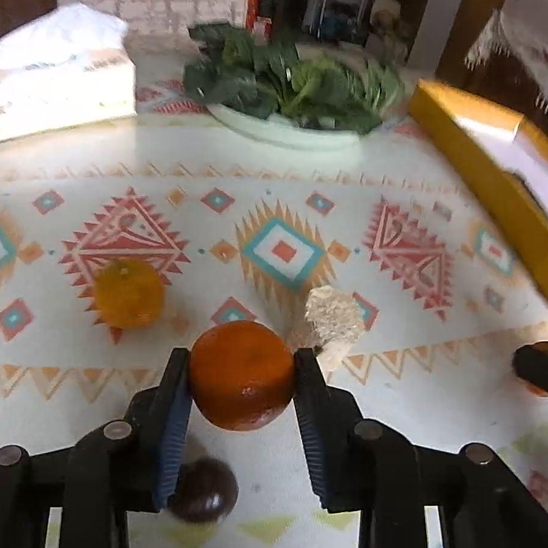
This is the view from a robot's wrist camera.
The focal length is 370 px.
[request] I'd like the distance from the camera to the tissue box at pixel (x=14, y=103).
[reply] Roughly 23.5 centimetres.
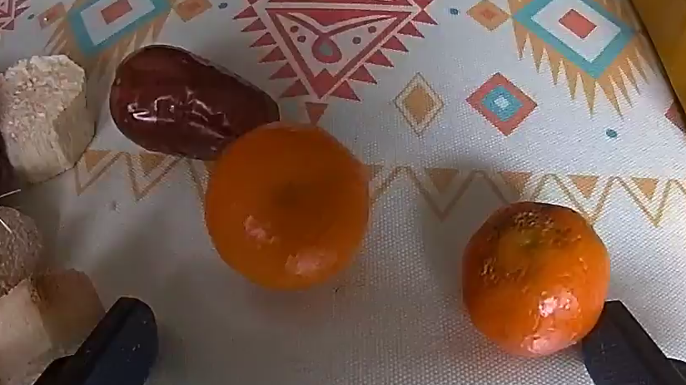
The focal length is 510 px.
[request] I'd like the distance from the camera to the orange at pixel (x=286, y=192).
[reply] Roughly 10.4 centimetres.
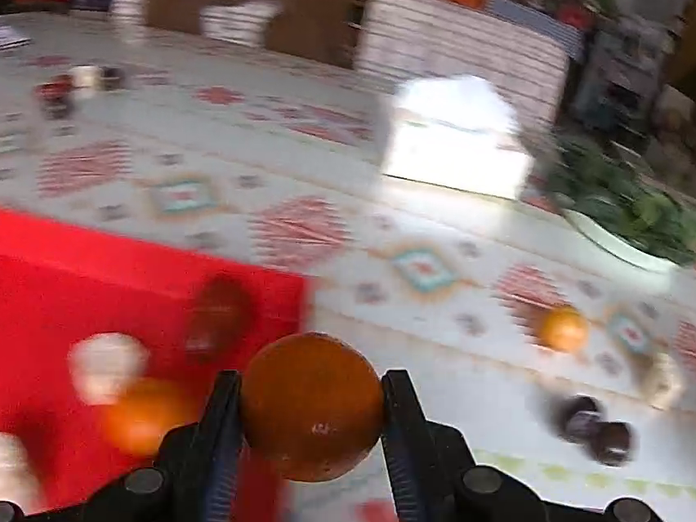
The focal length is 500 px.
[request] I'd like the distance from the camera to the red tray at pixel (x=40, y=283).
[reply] Roughly 26.6 centimetres.
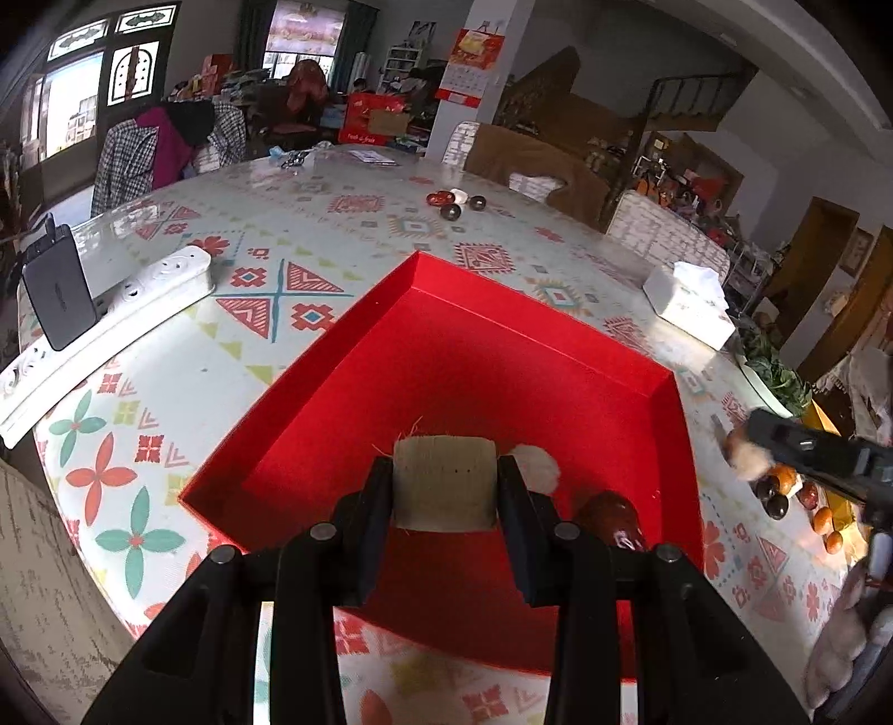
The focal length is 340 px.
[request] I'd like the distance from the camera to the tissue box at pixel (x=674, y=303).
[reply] Roughly 38.6 centimetres.
